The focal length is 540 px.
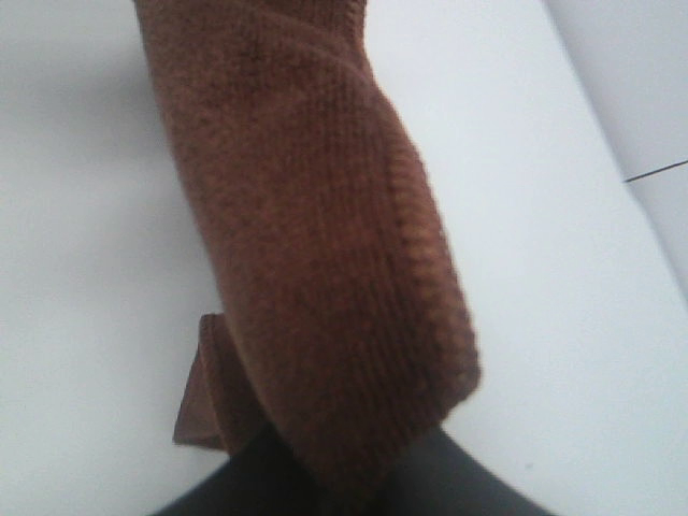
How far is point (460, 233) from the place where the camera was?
404 millimetres

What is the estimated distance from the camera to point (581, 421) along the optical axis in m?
0.41

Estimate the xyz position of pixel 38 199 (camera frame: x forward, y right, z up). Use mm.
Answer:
(239, -135, 18)

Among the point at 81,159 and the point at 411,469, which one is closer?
the point at 411,469

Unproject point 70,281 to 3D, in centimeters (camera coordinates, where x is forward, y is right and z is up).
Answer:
(23.9, -12.1, -1.8)

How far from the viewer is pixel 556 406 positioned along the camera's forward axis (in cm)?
39.9

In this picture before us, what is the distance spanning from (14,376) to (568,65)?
22.67 inches

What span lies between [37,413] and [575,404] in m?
0.36

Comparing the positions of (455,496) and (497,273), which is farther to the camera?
(497,273)

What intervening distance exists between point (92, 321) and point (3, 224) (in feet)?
0.18

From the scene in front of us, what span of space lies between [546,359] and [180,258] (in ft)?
0.94

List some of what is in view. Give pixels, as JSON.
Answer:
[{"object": "towel", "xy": [313, 247]}]

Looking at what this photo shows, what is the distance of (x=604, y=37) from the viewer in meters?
0.55

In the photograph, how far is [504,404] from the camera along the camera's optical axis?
374mm

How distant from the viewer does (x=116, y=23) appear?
11.13 inches

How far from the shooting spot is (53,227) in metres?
0.24

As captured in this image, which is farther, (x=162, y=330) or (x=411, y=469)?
(x=162, y=330)

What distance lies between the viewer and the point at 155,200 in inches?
10.66
